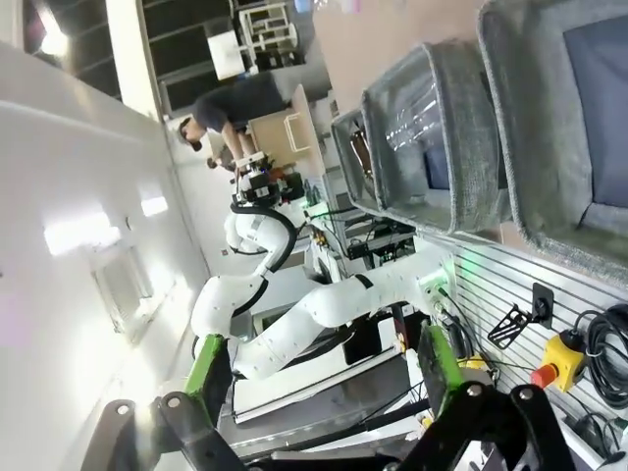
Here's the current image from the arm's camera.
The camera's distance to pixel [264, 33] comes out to 4.09 m.
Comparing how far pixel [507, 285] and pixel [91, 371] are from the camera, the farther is pixel [91, 371].
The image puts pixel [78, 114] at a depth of 2.57 m.
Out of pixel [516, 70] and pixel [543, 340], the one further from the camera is pixel [543, 340].
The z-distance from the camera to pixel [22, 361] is 1.36 m.
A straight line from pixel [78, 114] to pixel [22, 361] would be 2.24 m long.
